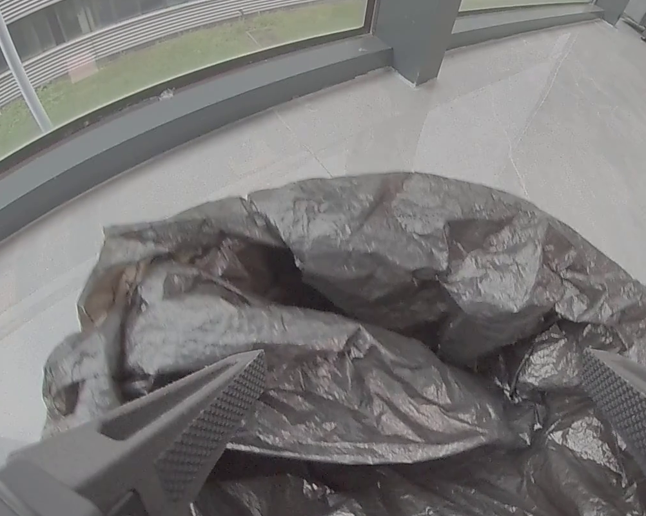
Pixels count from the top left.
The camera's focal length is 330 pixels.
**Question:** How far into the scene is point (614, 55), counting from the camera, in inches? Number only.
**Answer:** 28.5

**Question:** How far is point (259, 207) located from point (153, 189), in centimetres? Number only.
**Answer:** 36.8

